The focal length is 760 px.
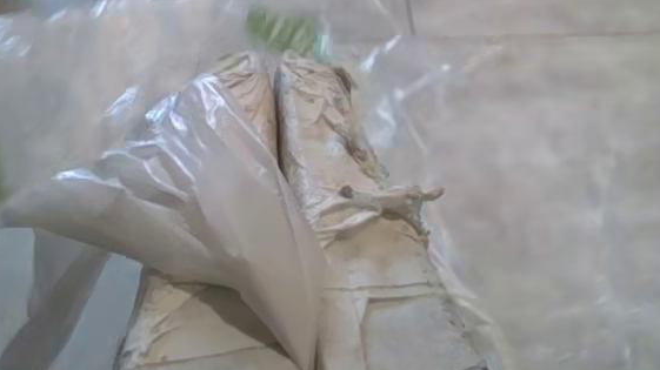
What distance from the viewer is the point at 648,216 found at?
91.4 centimetres

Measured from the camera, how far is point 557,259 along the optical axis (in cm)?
87.4

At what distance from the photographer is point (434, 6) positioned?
3.705 ft

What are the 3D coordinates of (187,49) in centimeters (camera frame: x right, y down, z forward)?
(-4.7, -4.5, 24.2)

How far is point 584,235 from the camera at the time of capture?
2.939 feet

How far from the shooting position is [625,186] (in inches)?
37.02

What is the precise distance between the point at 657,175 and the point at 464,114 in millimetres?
227

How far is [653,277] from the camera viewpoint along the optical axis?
2.844 ft

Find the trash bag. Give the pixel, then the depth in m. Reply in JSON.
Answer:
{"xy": [37, 133], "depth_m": 0.211}

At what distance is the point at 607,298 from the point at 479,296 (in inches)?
5.10

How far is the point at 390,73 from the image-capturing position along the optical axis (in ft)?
3.410

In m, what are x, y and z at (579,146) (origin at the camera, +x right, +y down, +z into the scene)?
(0.295, -0.050, 0.975)

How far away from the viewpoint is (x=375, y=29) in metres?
1.093
